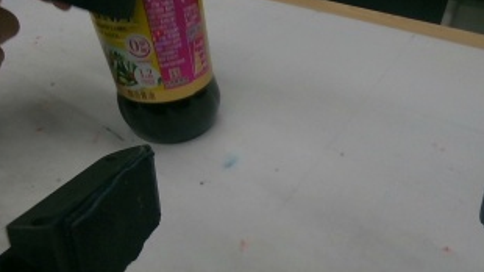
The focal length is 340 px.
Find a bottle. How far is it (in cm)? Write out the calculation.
Location: (155, 44)
Edges: (107, 59), (207, 41)
Size in the image = √((207 − 107)² + (59 − 41)²) = 102 px
Actual size ≈ 5.5 cm
Depth = focal length × actual size / size in the image = 340 × 5.5 / 102 = 18.3 cm
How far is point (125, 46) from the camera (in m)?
0.177
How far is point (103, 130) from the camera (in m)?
0.233
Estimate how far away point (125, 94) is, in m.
0.199
